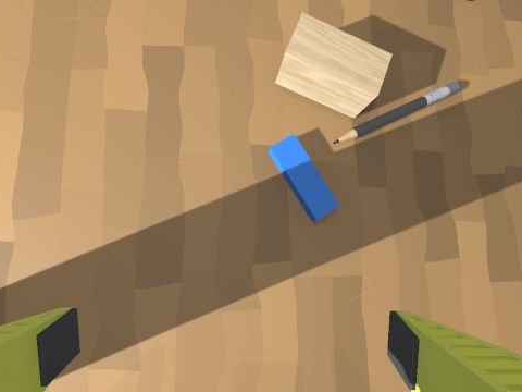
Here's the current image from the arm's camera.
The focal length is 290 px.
Query: Measure the sideways offset of the block located at column 333, row 66 from the jaws.
Result: 58 mm to the right.
Query: I want to know the distance between the gripper fingertips and the pen located at column 399, row 112.
Result: About 222 mm.
Query: Please report the distance between the fingertips and the block located at column 303, row 178.
Result: About 142 mm.
Query: Find the distance between the block located at column 333, row 66 and the camera.
Result: About 203 mm.
